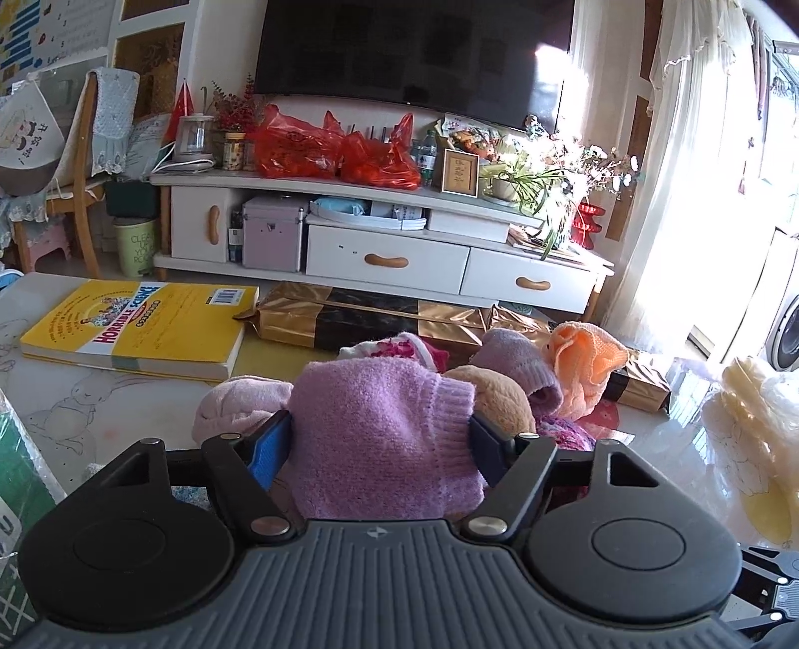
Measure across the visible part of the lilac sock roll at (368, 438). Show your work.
Physical size ≈ 6.1 cm
Edges: (293, 439), (468, 437)
Apparent size = √((468 - 293)² + (439 - 437)²) = 175 px
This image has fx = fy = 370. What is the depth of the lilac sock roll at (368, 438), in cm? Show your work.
Depth = focal length · physical size / apparent size = 370 · 6.1 / 175 = 12.9 cm
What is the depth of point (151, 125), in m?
1.208
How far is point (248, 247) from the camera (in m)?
1.229
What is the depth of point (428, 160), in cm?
128.1
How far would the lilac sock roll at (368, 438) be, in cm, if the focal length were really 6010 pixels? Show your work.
Depth = focal length · physical size / apparent size = 6010 · 6.1 / 175 = 209.5 cm
